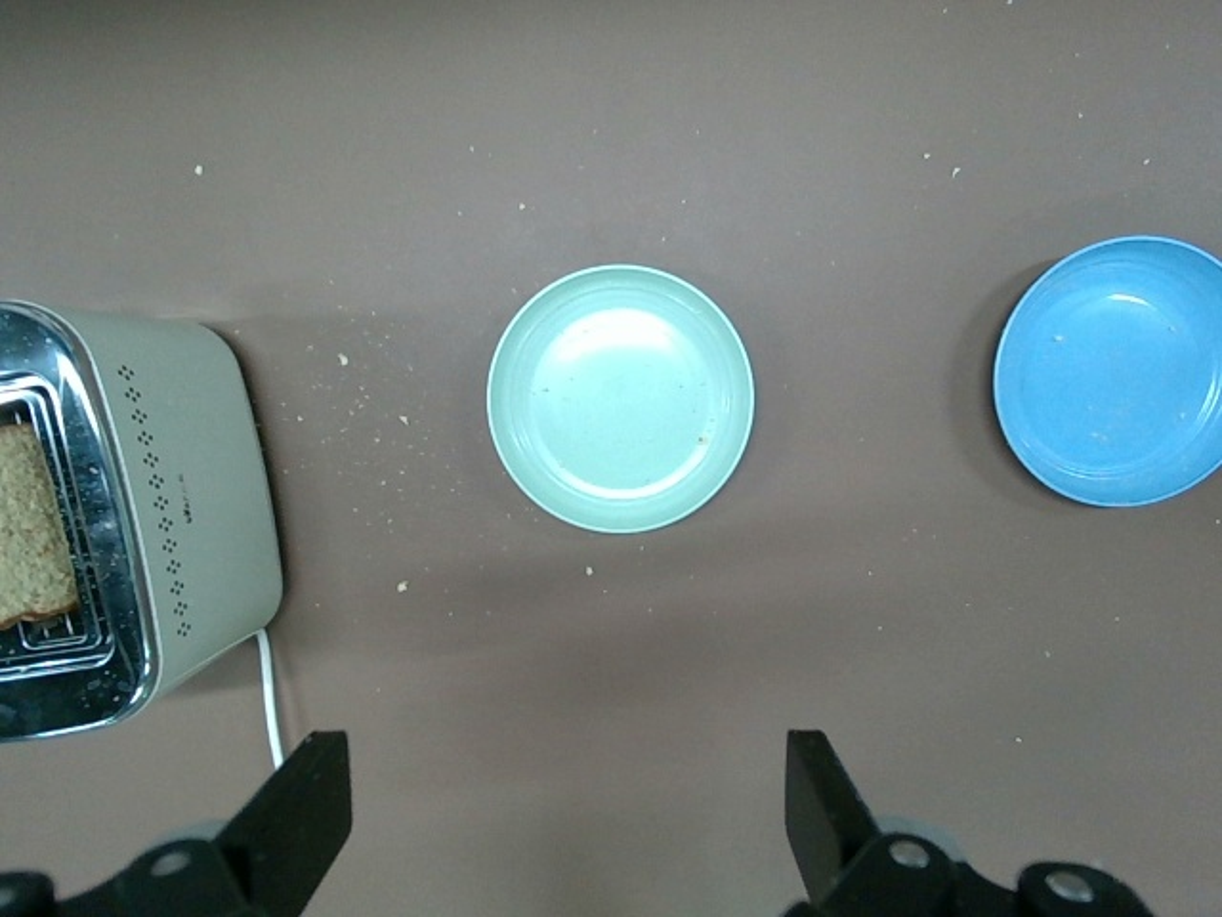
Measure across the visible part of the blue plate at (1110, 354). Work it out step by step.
True span ≈ 19.6 cm
Edges: (1108, 241), (1108, 505)
Span in the image = 505 - 241 = 264 px
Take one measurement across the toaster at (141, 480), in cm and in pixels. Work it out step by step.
True span ≈ 24.2 cm
Edges: (141, 318), (141, 707)
Span in the image = 707 - 318 = 389 px
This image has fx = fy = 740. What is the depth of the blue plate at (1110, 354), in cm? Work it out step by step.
Distance = focal length × true span / span in the image = 740 × 19.6 / 264 = 54.9 cm
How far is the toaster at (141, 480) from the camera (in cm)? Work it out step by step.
Distance = focal length × true span / span in the image = 740 × 24.2 / 389 = 46.0 cm
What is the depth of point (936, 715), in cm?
59.9
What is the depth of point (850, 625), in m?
0.59
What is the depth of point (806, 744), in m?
0.14
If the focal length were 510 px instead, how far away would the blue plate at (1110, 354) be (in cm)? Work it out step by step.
Distance = focal length × true span / span in the image = 510 × 19.6 / 264 = 37.9 cm
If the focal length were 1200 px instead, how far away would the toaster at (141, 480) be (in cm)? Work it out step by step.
Distance = focal length × true span / span in the image = 1200 × 24.2 / 389 = 74.7 cm
